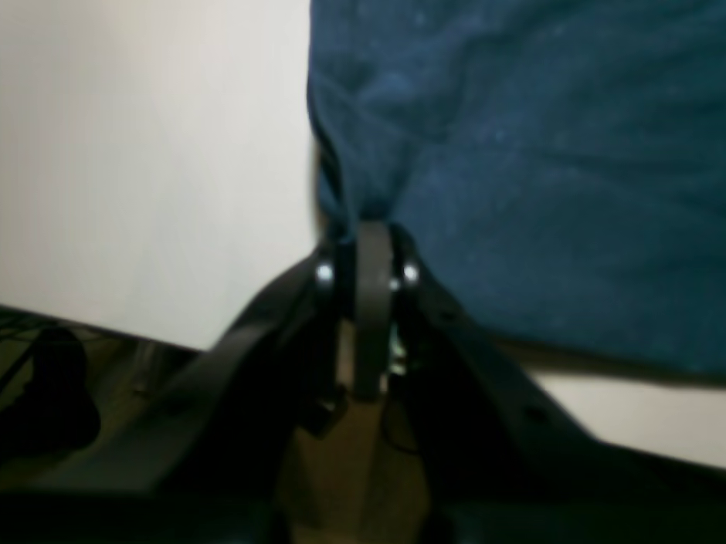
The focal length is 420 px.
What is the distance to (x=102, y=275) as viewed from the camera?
0.585 ft

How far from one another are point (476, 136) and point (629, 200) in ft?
0.19

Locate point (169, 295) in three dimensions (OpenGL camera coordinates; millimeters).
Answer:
(-81, -10, -173)

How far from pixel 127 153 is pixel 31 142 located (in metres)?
0.05

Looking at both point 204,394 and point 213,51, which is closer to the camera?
point 204,394

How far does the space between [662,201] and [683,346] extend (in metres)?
0.05

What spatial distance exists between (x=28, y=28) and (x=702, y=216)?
297mm

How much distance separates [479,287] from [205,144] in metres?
0.13

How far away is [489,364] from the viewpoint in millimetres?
74

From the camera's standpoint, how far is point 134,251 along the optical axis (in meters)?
0.18

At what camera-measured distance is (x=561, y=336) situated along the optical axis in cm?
14.2

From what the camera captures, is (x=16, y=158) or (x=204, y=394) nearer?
(x=204, y=394)

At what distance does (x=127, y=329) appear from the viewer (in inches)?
6.87

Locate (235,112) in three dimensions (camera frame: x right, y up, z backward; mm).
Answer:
(-54, 68, -177)

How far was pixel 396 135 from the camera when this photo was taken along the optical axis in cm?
14.8

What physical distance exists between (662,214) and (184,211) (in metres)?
0.18

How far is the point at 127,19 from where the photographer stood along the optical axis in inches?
7.45

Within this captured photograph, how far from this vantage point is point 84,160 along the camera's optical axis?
185 millimetres

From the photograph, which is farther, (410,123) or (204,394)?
(410,123)

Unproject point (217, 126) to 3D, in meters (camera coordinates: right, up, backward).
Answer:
(-0.062, 0.062, -0.178)

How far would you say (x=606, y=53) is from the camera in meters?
0.16
